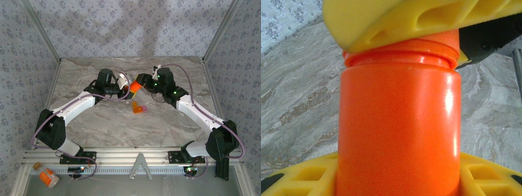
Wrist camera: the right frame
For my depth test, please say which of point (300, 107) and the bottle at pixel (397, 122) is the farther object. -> point (300, 107)
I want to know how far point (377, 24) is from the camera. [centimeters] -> 3.8 cm
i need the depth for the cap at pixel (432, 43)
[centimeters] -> 5.3 cm
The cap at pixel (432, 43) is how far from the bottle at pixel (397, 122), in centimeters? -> 2.9 cm
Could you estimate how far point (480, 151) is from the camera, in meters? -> 0.321 m
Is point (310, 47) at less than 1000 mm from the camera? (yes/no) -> yes
